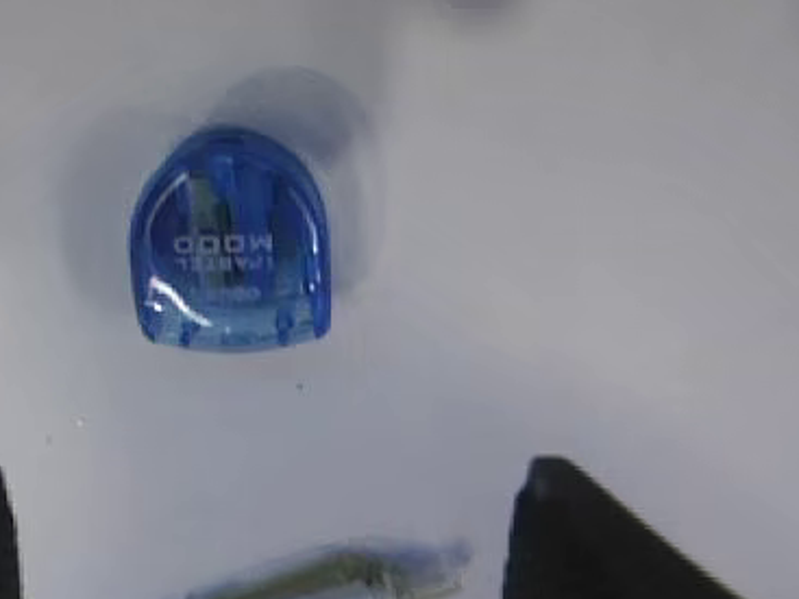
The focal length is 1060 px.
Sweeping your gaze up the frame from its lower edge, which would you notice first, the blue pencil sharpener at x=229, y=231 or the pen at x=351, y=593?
the pen
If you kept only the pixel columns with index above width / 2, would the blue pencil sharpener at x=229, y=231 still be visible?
no
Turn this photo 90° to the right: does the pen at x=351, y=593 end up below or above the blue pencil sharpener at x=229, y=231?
below
